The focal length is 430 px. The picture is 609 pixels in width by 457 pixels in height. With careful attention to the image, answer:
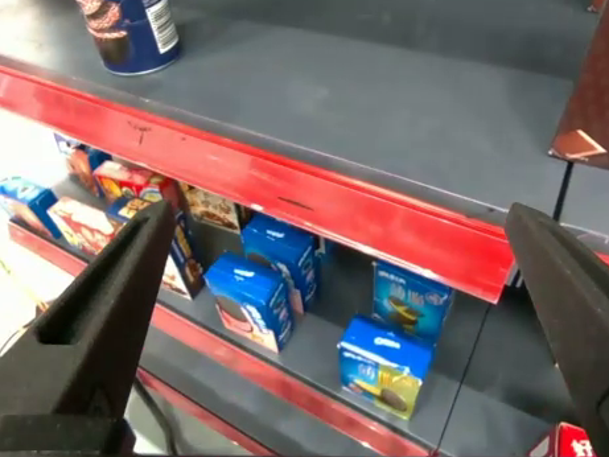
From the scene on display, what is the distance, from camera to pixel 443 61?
32.6 cm

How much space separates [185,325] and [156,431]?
493mm

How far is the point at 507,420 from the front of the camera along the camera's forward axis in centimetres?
54.9

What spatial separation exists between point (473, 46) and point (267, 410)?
64.5 cm

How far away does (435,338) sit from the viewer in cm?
58.5

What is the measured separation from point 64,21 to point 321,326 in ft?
1.63

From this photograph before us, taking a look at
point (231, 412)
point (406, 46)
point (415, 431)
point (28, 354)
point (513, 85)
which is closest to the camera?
point (28, 354)

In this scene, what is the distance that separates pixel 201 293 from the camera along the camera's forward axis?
699 millimetres

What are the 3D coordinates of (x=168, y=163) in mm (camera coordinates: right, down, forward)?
(-101, -49, 322)

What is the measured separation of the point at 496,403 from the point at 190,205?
1.963ft

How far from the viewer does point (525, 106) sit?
0.28 meters

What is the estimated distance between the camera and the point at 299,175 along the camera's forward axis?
26.5 cm

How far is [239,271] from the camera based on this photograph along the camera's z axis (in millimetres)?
566

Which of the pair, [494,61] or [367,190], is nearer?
[367,190]

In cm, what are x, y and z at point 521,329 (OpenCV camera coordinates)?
(31.8, 14.9, 62.3)

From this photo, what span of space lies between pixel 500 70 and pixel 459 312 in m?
0.43

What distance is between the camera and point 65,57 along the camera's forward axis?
38.1 centimetres

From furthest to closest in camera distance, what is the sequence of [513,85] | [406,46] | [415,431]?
[415,431] → [406,46] → [513,85]

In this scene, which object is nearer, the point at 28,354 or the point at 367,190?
the point at 28,354

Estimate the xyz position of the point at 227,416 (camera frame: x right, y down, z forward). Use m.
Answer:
(-0.136, 0.337, 0.770)

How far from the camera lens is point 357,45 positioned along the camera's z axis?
355 millimetres

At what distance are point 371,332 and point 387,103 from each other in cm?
29.7

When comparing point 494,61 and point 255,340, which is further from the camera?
point 255,340
